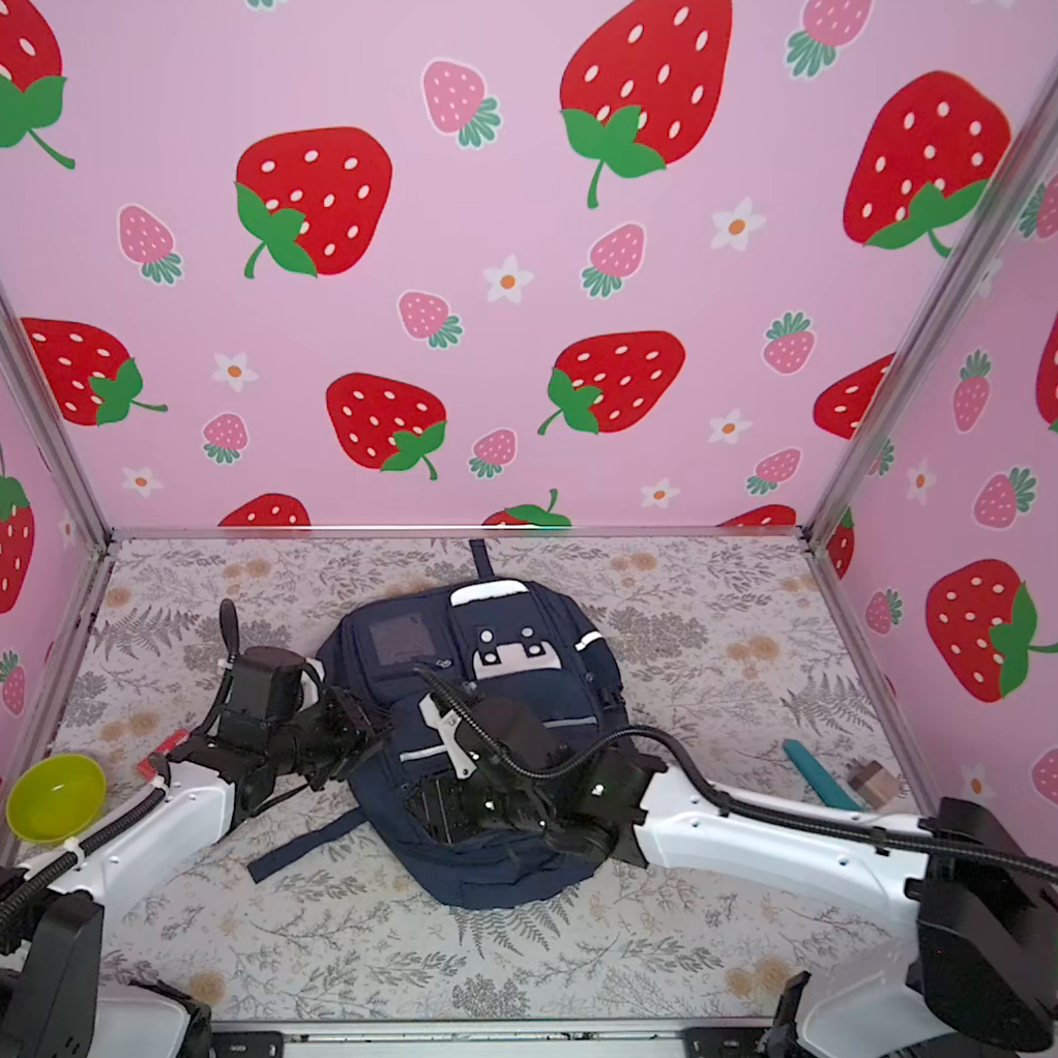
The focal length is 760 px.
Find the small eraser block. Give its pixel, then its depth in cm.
(879, 786), 93.4 cm
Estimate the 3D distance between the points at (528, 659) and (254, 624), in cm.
41.3
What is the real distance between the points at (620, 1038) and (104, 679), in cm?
79.0
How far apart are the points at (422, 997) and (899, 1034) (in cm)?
44.1
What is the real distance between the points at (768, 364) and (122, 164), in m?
0.864
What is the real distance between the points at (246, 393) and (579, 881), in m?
0.786
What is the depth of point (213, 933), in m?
0.846
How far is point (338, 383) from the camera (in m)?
1.080
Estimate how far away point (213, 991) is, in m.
0.808
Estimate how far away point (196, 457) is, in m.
1.168
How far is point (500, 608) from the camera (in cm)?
106.8
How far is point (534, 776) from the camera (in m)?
0.595
